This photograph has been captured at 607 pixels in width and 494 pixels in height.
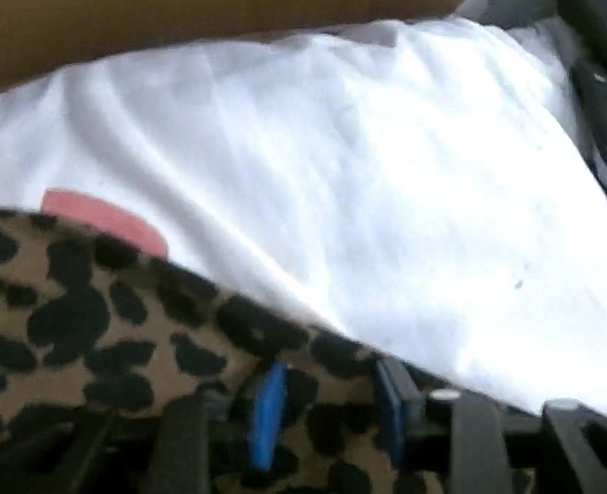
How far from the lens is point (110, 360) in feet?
0.435

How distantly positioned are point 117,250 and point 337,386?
0.070 metres

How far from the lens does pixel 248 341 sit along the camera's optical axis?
5.57 inches

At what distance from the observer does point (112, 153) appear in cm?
15.3

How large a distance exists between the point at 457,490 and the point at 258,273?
3.48 inches

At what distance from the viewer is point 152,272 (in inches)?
5.58

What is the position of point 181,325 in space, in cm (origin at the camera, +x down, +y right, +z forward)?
(2.1, -3.3, 14.1)

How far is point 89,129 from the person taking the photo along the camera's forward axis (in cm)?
15.5

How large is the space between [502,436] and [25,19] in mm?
197

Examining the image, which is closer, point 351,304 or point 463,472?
point 463,472

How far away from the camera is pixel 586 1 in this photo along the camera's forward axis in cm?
21.4

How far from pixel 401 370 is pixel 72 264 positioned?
0.300 ft

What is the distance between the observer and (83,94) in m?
0.159

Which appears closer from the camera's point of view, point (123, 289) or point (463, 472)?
point (463, 472)

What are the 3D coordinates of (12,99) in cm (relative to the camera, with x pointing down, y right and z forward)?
(-4.9, -9.9, 15.9)

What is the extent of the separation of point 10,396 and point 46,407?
0.035 ft

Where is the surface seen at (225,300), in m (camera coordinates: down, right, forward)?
(0.014, -0.021, 0.140)

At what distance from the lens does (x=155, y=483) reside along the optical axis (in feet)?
0.234

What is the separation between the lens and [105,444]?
0.083 m

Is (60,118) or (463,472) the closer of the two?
(463,472)
